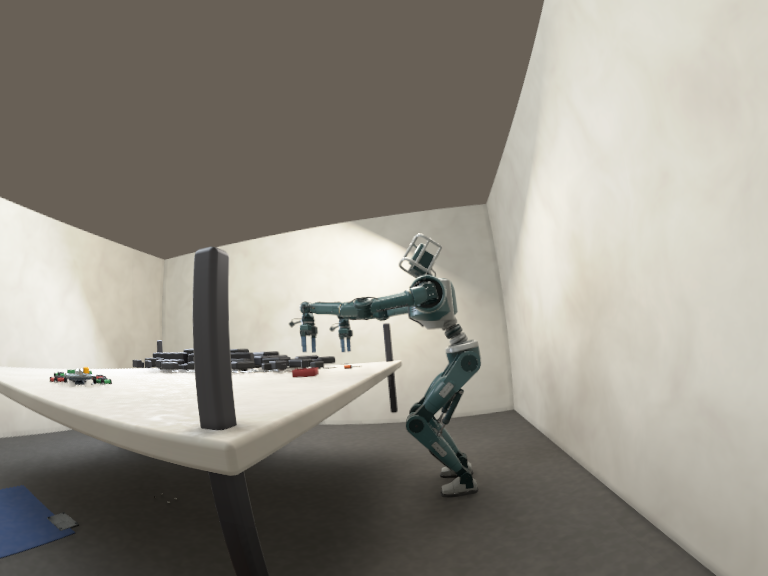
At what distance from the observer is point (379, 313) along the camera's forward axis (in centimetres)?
202.6

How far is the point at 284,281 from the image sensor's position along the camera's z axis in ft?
12.12

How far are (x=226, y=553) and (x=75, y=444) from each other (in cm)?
234.3

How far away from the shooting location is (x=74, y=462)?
4.383 ft

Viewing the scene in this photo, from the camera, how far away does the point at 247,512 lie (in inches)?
15.60

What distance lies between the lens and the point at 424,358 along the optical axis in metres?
3.30

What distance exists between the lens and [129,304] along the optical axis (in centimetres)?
332.7

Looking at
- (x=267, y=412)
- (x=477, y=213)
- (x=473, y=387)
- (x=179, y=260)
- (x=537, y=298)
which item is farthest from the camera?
(x=179, y=260)

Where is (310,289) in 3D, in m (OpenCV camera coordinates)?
(-0.844, 0.017, 3.623)

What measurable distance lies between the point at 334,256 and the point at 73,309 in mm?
3243

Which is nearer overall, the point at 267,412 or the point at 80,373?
the point at 267,412

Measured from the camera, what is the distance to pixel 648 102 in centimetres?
63.9

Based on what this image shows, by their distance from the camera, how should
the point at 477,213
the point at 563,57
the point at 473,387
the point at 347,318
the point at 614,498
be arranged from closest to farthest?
the point at 614,498 → the point at 563,57 → the point at 347,318 → the point at 473,387 → the point at 477,213

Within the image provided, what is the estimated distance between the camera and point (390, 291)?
3473 mm

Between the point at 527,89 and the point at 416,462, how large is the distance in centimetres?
253.2

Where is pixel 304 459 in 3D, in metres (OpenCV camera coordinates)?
(-0.605, 1.305, 2.153)

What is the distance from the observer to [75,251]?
2.48 metres

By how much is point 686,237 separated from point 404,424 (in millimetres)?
2993

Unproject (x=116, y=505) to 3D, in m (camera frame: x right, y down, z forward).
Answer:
(-1.436, 1.168, 1.003)

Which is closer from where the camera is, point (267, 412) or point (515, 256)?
point (267, 412)

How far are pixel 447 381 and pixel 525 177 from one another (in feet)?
4.93

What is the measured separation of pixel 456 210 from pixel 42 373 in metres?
3.94
